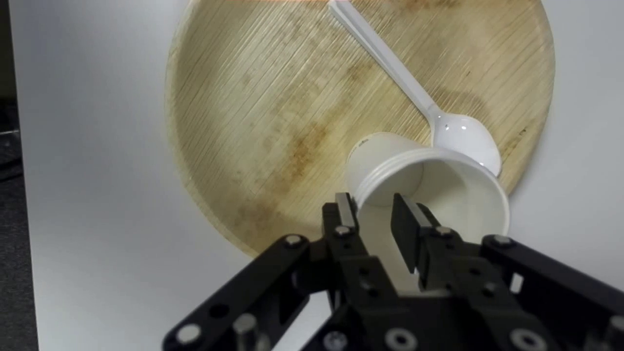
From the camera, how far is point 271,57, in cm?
23.0 centimetres

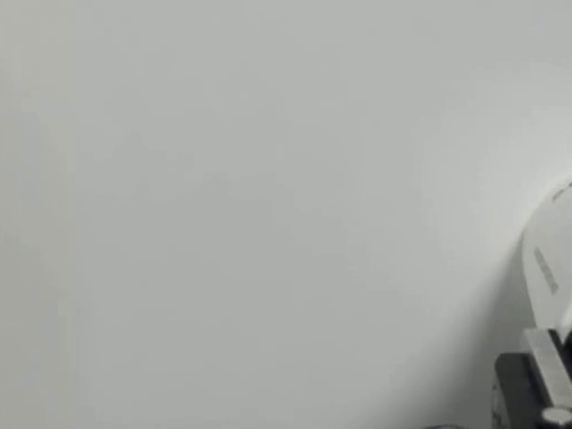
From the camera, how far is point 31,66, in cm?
23.4 centimetres

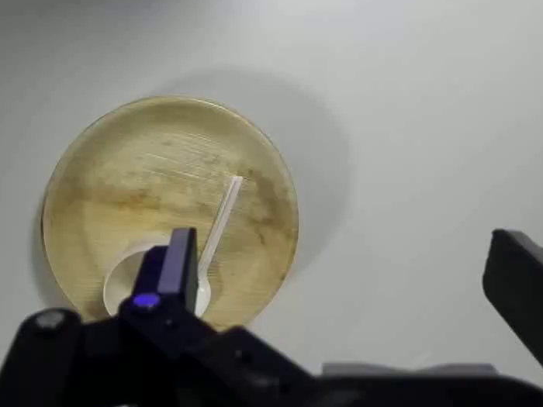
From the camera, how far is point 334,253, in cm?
62.3 centimetres

